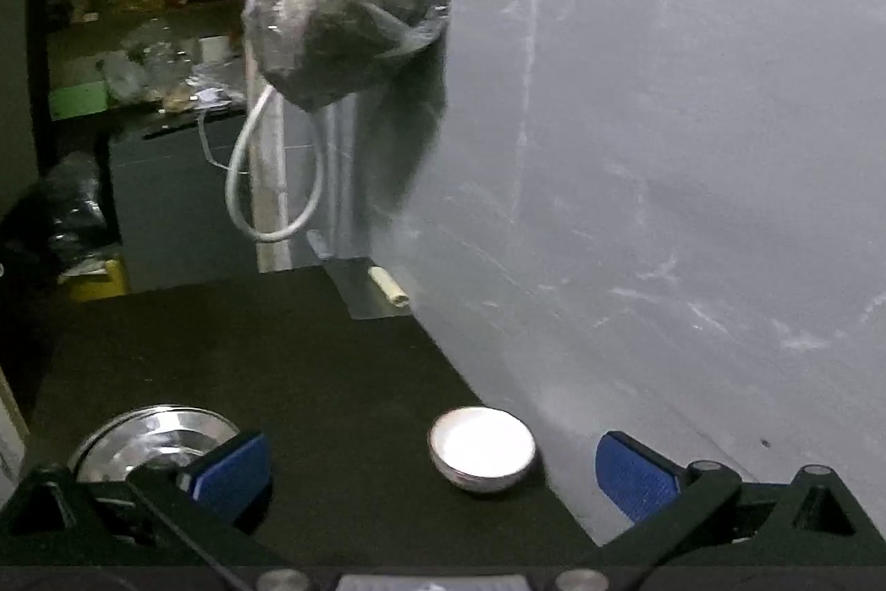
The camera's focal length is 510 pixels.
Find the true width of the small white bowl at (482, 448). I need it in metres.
0.089
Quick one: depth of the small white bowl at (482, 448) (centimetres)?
41.2
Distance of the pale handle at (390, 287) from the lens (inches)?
26.5
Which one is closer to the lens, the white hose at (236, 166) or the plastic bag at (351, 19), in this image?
plastic bag
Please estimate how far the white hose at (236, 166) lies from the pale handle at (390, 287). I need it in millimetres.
339
